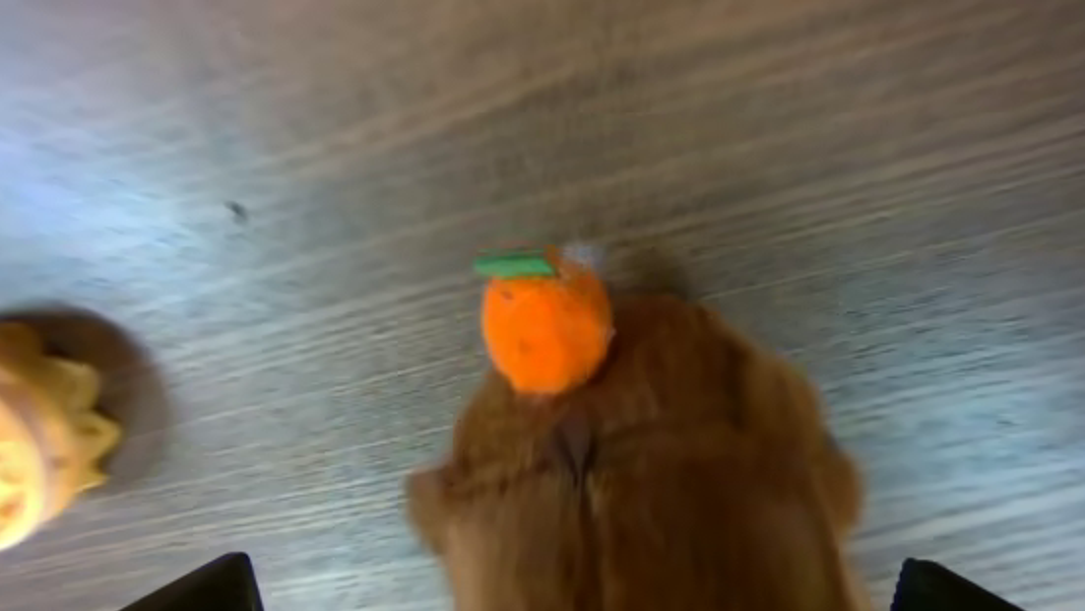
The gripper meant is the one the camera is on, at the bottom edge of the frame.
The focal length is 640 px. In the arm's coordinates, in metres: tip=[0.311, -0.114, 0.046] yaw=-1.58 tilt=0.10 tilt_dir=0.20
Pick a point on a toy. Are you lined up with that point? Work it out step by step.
Toy: at (646, 533)
Spot straight below the gripper: (579, 587)
Offset right in the image ≈ 0.009 m
Offset up in the image ≈ 0.012 m
Image right, in the arm's axes = (cos(yaw), sin(yaw)) = (cos(-1.58), sin(-1.58)) = (-0.009, -1.000)
Image up, in the arm's axes = (-sin(yaw), cos(yaw)) = (1.000, -0.009)
Move = offset right × image right + offset up × image up = 0.009 × (-0.009, -1.000) + 0.012 × (1.000, -0.009) = (0.012, -0.009) m
Goal = tip + move = (0.311, -0.114) + (0.012, -0.009) = (0.323, -0.123) m
Length of the move = √(0.012² + (-0.009)²) = 0.015 m
Lined up (within 0.02 m)? 0.015 < 0.02, so yes
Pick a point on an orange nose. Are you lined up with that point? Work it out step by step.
Orange nose: at (544, 332)
Spot straight below the gripper: (579, 587)
Offset right in the image ≈ -0.005 m
Offset up in the image ≈ 0.036 m
Image right, in the arm's axes = (cos(yaw), sin(yaw)) = (cos(-1.58), sin(-1.58)) = (-0.009, -1.000)
Image up, in the arm's axes = (-sin(yaw), cos(yaw)) = (1.000, -0.009)
Move = offset right × image right + offset up × image up = -0.005 × (-0.009, -1.000) + 0.036 × (1.000, -0.009) = (0.036, 0.005) m
Goal = tip + move = (0.311, -0.114) + (0.036, 0.005) = (0.347, -0.109) m
Length of the move = √(0.036² + 0.005²) = 0.036 m
Lined up (within 0.02 m)? 0.036 ≥ 0.02, so no
